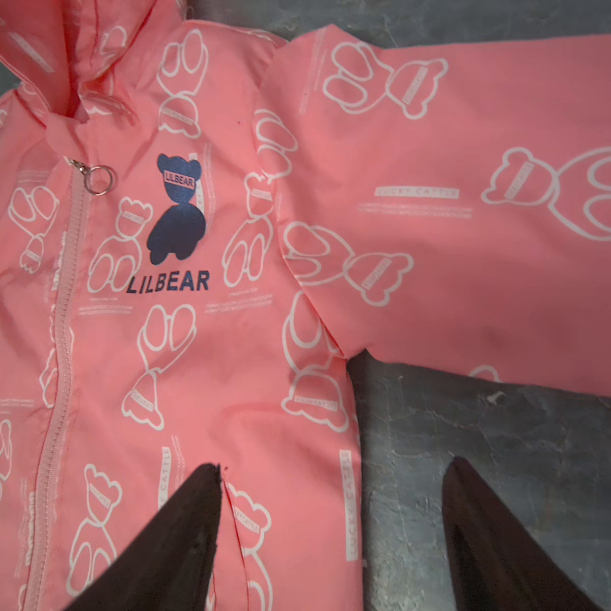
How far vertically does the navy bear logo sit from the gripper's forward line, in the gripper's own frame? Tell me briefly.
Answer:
Around 0.023 m up, I think.
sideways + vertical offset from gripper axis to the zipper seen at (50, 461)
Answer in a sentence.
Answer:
Shift 0.182 m to the left and 0.101 m down.
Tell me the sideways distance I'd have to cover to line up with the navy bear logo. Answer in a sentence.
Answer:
My estimate is 0.100 m to the left.
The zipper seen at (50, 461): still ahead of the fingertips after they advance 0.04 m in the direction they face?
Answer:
Yep
